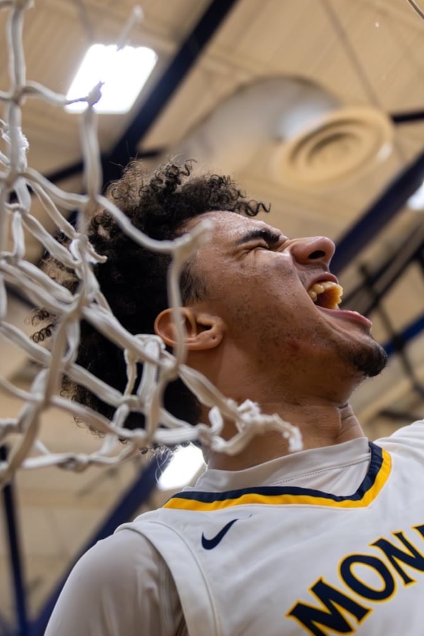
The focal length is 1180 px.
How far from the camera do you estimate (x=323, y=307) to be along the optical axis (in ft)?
5.90

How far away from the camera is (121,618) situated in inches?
51.0

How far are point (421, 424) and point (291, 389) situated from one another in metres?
0.25

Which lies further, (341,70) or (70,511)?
(70,511)

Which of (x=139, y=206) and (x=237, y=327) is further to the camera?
(x=139, y=206)

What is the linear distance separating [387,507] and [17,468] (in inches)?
19.5

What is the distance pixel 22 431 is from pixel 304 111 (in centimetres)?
571

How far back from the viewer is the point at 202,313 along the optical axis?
1742 millimetres

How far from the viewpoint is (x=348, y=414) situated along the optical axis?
173 cm

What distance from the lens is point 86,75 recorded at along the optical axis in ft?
19.1

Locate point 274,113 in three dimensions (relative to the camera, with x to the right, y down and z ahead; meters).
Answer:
(0.37, -1.18, 6.89)

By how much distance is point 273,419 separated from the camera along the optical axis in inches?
52.4

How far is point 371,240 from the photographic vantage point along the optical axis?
900cm

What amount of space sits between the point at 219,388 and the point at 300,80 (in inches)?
220

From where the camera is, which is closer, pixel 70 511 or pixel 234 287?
pixel 234 287

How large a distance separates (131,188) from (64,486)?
1086cm

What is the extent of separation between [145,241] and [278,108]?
5699mm

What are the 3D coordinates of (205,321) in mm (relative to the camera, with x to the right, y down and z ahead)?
(-9, 5, 1735)

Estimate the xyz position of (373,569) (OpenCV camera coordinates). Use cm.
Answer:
(18, 29, 132)

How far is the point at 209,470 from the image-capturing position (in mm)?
1645

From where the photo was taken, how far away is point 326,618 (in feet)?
4.16

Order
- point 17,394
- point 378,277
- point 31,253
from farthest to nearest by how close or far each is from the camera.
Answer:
point 378,277 → point 31,253 → point 17,394

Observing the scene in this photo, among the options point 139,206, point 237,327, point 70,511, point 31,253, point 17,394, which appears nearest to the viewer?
point 17,394
